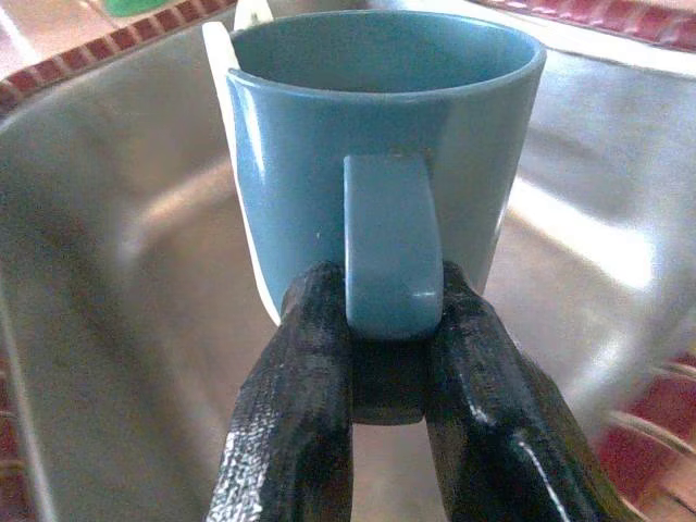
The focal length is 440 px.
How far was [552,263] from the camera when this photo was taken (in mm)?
313

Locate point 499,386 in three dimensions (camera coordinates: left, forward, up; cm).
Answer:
(-2.1, 6.0, -1.8)

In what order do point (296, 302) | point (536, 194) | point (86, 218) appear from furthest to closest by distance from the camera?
point (86, 218) > point (536, 194) > point (296, 302)

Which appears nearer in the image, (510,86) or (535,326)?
(510,86)

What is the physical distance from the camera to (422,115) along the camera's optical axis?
0.262 feet

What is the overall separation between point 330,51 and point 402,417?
119 mm

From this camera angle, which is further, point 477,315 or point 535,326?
point 535,326

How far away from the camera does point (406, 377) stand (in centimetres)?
7.9

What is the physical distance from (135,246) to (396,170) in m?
0.364

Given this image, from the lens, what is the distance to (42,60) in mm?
313

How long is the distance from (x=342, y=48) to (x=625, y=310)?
0.230 meters

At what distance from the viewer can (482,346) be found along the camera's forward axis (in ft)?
0.215

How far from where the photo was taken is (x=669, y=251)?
23.7cm

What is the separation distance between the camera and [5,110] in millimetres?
305

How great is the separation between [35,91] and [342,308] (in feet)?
1.159

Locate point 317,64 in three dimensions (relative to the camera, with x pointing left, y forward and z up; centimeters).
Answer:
(1.1, 14.6, 6.4)

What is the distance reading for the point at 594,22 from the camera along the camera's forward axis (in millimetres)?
233

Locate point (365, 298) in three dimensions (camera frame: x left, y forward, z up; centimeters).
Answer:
(-0.3, 6.8, -0.7)

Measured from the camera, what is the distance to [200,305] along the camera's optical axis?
1.139 feet

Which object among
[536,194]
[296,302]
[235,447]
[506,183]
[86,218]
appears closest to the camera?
[235,447]

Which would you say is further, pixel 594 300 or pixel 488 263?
pixel 594 300

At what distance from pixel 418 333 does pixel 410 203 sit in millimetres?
22

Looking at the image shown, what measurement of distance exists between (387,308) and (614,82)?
22.9 centimetres
